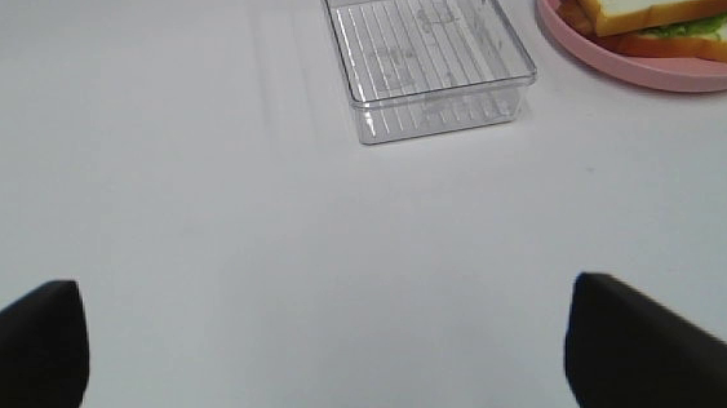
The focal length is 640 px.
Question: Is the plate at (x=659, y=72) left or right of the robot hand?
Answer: Right

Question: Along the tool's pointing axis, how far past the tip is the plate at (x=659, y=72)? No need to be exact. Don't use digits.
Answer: Thirty-six centimetres

